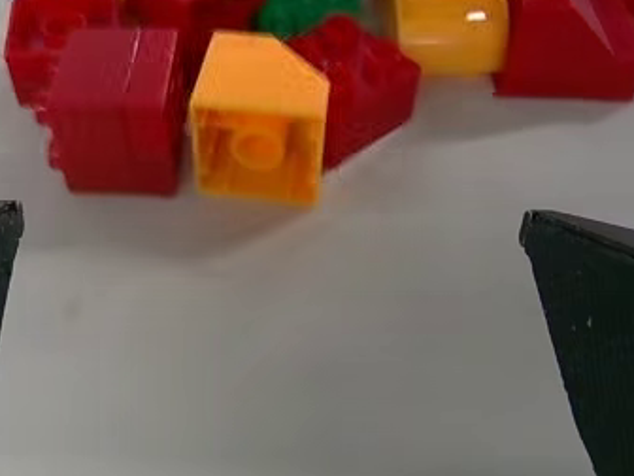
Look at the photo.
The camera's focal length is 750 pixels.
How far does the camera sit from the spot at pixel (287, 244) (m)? 0.179 meters
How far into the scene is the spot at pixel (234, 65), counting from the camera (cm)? 17.1 centimeters
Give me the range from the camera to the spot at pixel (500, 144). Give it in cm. 20.5 centimeters
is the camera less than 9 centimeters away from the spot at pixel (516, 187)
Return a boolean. False
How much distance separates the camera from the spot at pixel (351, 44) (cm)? 18.7 centimeters
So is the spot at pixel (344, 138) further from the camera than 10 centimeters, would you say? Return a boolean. True
